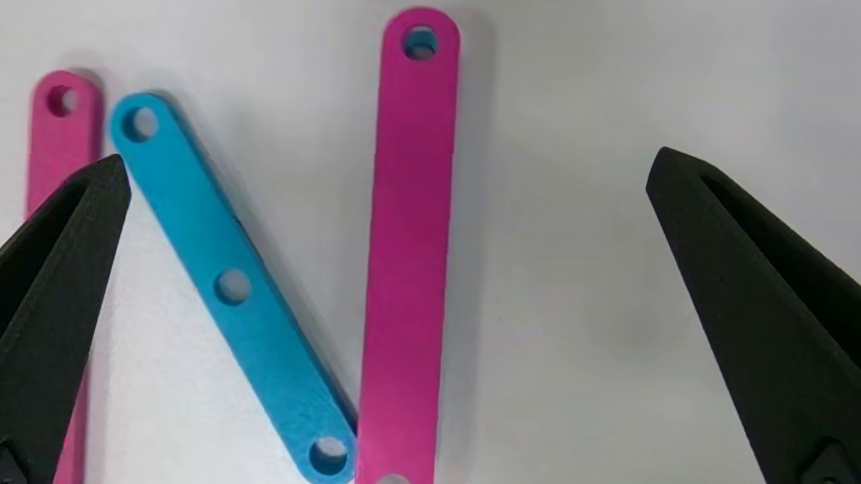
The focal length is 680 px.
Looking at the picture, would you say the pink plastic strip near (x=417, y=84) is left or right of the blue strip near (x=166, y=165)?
right
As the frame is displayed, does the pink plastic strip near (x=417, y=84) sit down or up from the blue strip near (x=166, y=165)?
up
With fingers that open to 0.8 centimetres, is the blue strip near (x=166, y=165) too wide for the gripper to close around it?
yes
